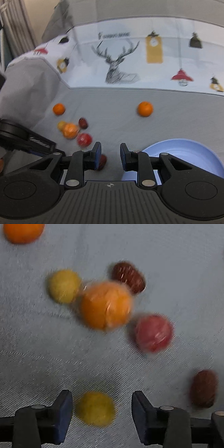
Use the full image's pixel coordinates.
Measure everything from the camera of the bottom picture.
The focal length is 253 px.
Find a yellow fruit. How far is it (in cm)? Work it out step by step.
Position in the image: (95, 408)
Opposite edges: (91, 426), (99, 392)
Size in the image = √((99 − 91)² + (426 − 392)²) = 35 px
True size ≈ 2.5 cm
Distance = focal length × true size ÷ size in the image = 253 × 2.5 ÷ 35 = 18.1 cm
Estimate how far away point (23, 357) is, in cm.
19.1
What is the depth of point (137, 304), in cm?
22.5
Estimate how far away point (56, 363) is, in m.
0.195
